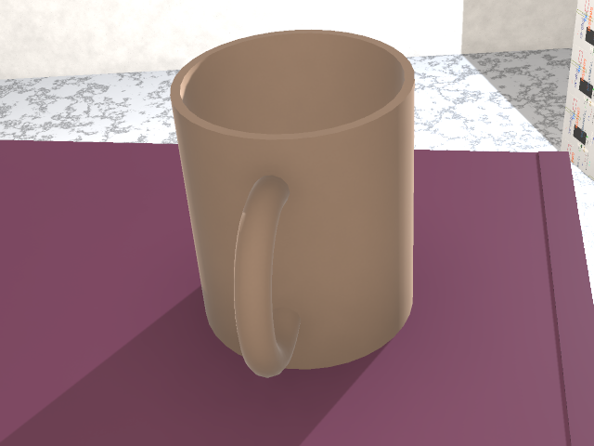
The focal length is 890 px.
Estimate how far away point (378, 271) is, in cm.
27.5
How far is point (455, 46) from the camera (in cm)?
357.9
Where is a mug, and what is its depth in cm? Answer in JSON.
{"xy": [316, 187], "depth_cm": 24.9}
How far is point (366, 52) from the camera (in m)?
0.29
